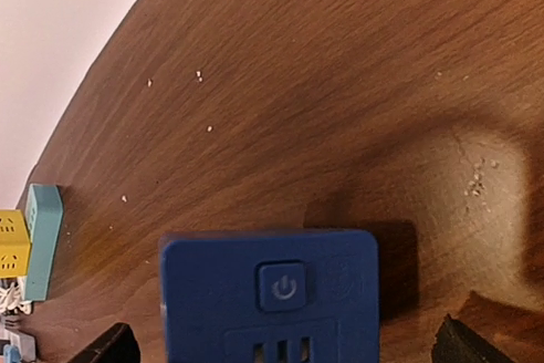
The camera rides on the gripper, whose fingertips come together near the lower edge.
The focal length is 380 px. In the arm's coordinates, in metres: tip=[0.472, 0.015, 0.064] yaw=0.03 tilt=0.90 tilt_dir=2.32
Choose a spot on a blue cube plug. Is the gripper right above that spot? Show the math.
Blue cube plug: pixel (270, 317)
Spot straight below the gripper: (286, 350)
Gap right in the picture ≈ 0.000 m
Gap up in the picture ≈ 0.011 m
Picture right, in the arm's axes = (cos(yaw), sin(yaw)) = (cos(0.03), sin(0.03)) = (1.000, 0.030)
Picture up, in the arm's axes = (-sin(yaw), cos(yaw)) = (-0.030, 1.000)
Move = gap right × picture right + gap up × picture up = 0.000 × (1.000, 0.030) + 0.011 × (-0.030, 1.000) = (0.000, 0.011) m
Target = tip + move = (0.472, 0.015) + (0.000, 0.011) = (0.472, 0.026) m
Length of the move = √(0.000² + 0.011²) = 0.011 m
Lined up (within 0.02 m)? 0.011 < 0.02, so yes
